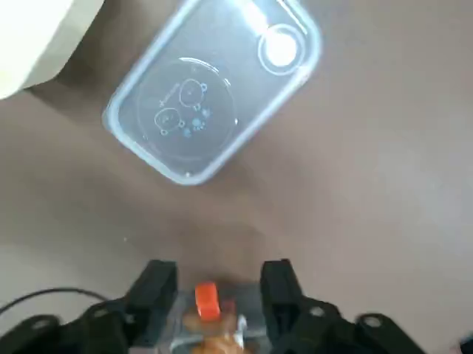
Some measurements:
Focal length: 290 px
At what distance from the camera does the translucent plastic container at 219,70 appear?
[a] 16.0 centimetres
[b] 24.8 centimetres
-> b
